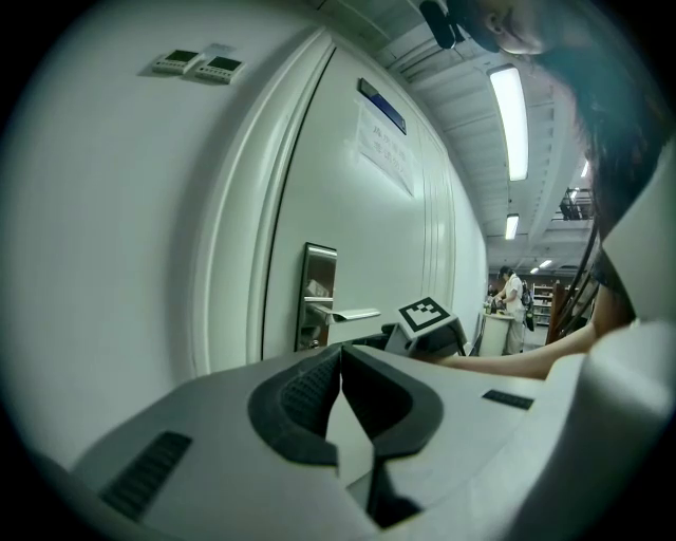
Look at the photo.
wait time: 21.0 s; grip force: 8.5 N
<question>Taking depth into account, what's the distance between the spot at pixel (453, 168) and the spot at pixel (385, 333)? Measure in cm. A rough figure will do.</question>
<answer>From the spot at pixel (453, 168) to the spot at pixel (385, 333) it is 169 cm.</answer>
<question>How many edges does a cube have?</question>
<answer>Twelve edges</answer>
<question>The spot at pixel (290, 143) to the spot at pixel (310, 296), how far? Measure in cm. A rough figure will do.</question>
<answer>Taking depth into account, the spot at pixel (290, 143) and the spot at pixel (310, 296) are 31 cm apart.</answer>
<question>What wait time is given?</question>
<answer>The wait time is 21.0 s.</answer>
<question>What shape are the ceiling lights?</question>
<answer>Long and rectangular</answer>
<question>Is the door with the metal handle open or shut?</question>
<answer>The door is shut.</answer>
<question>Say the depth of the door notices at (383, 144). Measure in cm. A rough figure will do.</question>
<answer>The distance between the camera and the door notices at (383, 144) comes out to 44 cm.</answer>
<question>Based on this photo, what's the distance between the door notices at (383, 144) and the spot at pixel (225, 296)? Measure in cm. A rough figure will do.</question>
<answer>From the door notices at (383, 144) to the spot at pixel (225, 296) it is 61 cm.</answer>
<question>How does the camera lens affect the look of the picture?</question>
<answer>Fisheye distortion with dark corners</answer>
